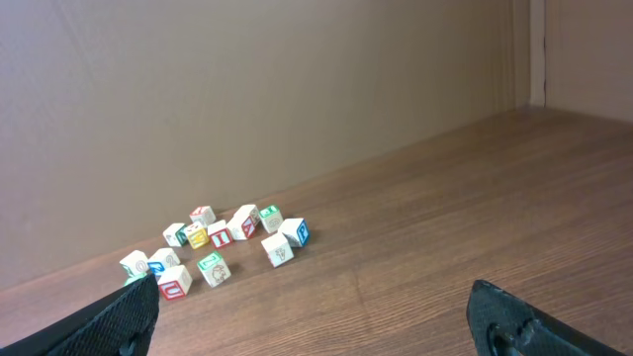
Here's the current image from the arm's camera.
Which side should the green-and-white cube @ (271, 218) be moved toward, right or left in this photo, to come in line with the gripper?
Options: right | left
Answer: right
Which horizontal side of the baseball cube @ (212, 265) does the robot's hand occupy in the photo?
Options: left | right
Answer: right
